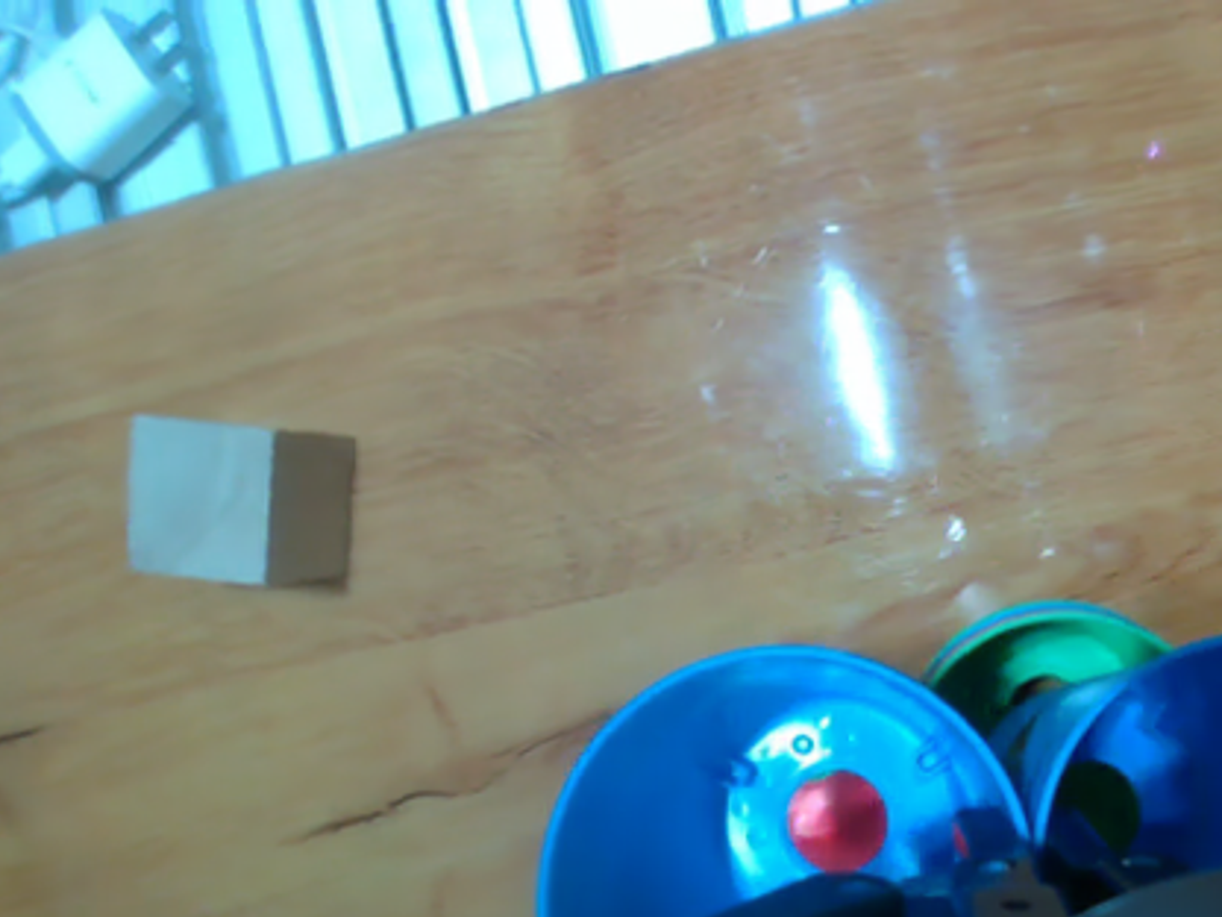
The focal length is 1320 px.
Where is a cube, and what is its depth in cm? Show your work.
Pixel: (239, 489)
Opposite edges: (230, 583), (246, 428)
Apparent size = sqrt((246 - 230)^2 + (583 - 428)^2) = 156 px
Physical size: about 4.8 cm
Depth = focal length * physical size / apparent size = 1320 * 4.8 / 156 = 40.6 cm
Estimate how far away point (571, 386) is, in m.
0.444
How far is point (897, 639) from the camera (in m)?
0.431
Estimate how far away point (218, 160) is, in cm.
46.2
